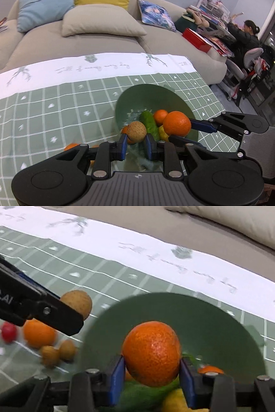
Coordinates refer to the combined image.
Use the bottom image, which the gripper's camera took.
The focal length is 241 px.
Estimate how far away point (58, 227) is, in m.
0.546
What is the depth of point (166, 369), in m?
0.131
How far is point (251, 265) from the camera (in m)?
0.556
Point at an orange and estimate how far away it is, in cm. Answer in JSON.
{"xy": [152, 353], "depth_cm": 13.1}
